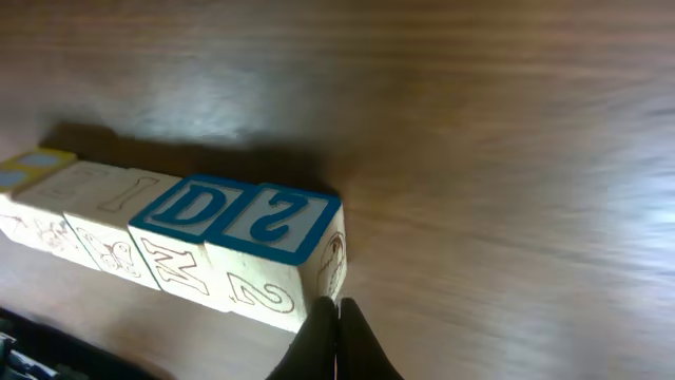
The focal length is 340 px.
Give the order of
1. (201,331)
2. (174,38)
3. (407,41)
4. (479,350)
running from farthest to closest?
(201,331) → (479,350) → (174,38) → (407,41)

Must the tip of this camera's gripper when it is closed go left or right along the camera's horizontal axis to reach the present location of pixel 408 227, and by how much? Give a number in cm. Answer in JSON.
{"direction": "right", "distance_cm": 2.2}

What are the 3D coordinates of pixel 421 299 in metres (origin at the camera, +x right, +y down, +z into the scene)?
(0.029, 0.037, 0.115)

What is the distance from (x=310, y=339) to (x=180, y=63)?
0.083 metres

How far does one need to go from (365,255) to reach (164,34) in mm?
89

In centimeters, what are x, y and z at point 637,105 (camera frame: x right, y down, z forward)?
(5.6, -1.6, 6.3)

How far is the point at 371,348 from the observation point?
0.211ft

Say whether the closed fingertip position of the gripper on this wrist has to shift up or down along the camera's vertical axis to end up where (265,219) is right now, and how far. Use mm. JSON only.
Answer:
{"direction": "up", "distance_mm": 26}

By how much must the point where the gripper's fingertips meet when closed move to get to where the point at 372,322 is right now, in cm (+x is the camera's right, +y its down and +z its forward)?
(1.5, 1.7, 3.9)

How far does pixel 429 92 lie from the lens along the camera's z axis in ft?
0.249

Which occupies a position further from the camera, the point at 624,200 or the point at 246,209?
the point at 246,209

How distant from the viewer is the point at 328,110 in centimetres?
8.8

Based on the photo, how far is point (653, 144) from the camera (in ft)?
0.215

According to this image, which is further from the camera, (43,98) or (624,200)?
(43,98)

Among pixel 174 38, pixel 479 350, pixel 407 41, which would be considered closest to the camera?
pixel 407 41

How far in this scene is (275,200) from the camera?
0.102 meters

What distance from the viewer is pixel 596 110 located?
6.6 centimetres

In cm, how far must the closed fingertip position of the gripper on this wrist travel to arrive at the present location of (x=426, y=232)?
3.5

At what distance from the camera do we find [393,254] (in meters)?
0.108

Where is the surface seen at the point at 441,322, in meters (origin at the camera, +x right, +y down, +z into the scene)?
(0.037, 0.046, 0.118)

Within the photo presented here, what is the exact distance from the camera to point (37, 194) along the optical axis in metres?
0.123

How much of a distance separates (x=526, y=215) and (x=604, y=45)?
0.040m

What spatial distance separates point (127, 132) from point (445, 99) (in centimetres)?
11.2

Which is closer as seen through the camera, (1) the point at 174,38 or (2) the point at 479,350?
(1) the point at 174,38

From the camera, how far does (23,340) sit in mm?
372

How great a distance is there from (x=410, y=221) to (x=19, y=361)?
0.474 m

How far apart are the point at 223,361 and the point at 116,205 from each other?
15.2 cm
